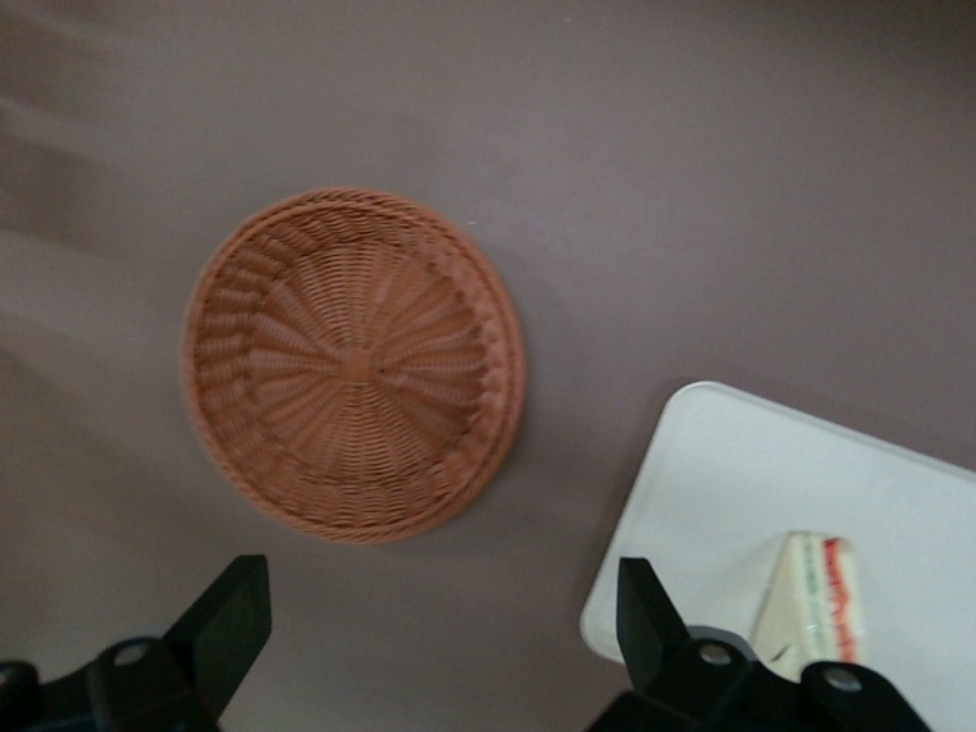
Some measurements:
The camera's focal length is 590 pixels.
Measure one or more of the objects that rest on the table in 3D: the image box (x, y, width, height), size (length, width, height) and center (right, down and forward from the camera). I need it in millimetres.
brown wicker basket: [185, 189, 340, 354], [284, 281, 59], [-112, 3, 512] mm

